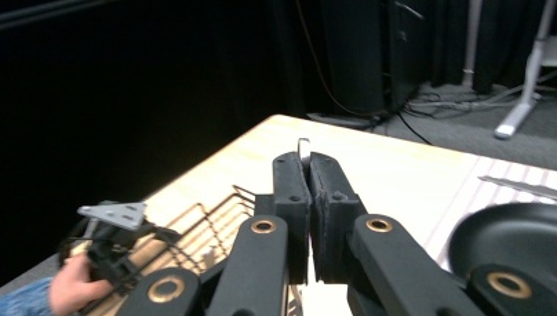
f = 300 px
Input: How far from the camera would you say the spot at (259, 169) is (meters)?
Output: 0.649 m
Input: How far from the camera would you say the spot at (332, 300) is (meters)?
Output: 0.371 m
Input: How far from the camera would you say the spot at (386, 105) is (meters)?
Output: 1.802 m
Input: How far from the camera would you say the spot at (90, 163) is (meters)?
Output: 1.321 m
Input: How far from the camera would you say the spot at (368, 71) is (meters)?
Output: 1.673 m
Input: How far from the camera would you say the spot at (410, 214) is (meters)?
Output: 0.453 m
